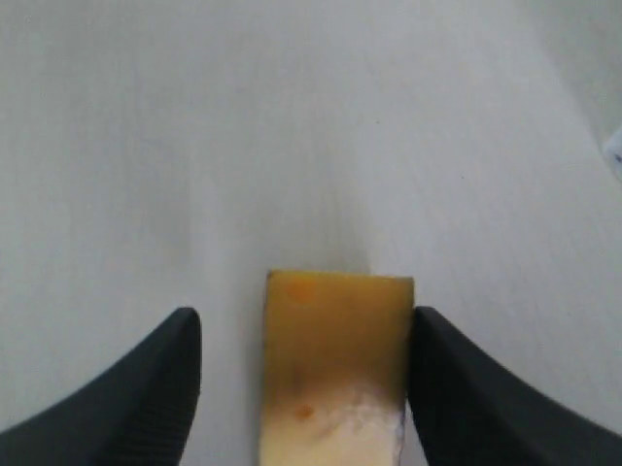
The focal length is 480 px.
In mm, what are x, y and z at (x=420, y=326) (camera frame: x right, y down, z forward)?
(25, 26, 107)

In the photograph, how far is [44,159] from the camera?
6.60 inches

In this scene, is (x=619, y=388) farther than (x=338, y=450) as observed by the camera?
Yes

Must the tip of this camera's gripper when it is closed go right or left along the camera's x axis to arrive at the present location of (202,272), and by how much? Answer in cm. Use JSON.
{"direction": "left", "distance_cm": 3.3}

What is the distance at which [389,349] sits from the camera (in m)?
0.106

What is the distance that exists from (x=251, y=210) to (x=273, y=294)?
0.191 feet

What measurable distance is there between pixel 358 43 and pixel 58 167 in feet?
0.415

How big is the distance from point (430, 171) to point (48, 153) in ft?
0.444

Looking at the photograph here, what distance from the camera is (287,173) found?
17.0 cm

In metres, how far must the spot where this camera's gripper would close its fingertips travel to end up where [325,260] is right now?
0.038

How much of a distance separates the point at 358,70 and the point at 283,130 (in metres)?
0.044

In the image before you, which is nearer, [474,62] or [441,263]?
[441,263]

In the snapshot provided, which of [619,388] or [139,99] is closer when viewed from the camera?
[619,388]

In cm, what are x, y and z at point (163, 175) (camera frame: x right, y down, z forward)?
(-5.0, -1.3, 16.7)

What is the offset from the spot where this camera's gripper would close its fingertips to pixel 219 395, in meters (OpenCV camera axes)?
(-0.024, 0.019, 0.013)

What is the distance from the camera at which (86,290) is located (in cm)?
14.6

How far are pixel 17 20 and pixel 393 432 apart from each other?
211 millimetres

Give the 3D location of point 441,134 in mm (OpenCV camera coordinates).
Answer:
(51, -29, 182)

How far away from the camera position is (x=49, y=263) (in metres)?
0.149

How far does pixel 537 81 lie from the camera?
0.198 meters

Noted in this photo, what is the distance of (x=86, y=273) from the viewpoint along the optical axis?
148 millimetres

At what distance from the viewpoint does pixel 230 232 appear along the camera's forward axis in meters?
0.158

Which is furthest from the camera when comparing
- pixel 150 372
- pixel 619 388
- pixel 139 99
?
pixel 139 99

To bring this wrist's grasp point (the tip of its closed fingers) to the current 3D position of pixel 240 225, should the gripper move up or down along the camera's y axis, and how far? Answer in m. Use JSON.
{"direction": "up", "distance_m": 0.027}

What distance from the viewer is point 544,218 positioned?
6.57 inches

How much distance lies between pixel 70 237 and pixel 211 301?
51 mm

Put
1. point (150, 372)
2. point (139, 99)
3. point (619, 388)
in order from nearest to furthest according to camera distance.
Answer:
point (150, 372), point (619, 388), point (139, 99)
